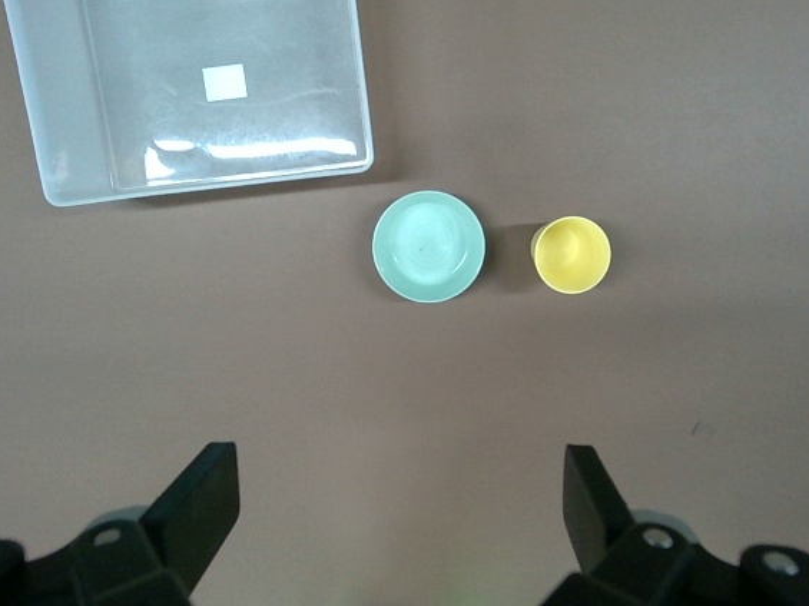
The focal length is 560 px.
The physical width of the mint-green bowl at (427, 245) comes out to 12.4 centimetres.
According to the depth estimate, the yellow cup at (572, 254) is 58.9 centimetres from the camera.
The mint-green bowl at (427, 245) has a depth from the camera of 63.3 centimetres.
